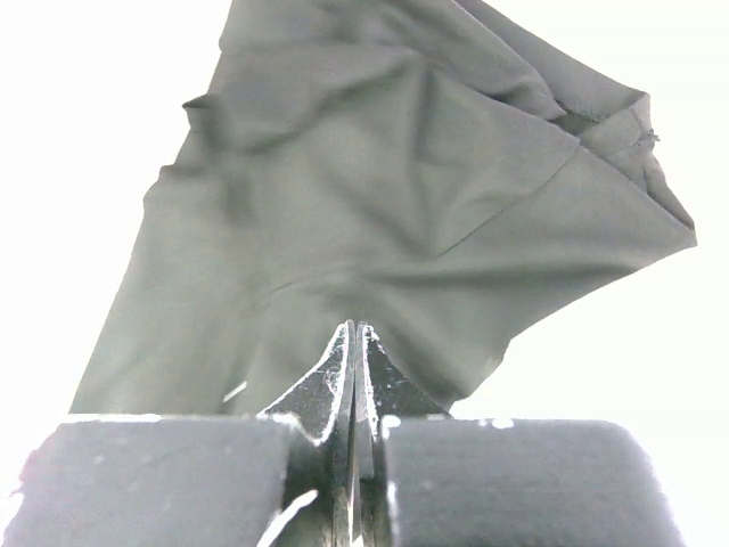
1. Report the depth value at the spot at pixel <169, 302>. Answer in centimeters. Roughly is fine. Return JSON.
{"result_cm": 29}
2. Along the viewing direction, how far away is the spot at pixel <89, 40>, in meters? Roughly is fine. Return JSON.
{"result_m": 0.31}
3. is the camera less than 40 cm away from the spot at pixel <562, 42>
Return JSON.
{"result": true}
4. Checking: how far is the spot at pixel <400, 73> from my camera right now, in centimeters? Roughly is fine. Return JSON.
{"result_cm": 25}
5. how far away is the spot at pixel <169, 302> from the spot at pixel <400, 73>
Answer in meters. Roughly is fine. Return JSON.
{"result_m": 0.20}
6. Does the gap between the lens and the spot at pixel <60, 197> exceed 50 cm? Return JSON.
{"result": false}
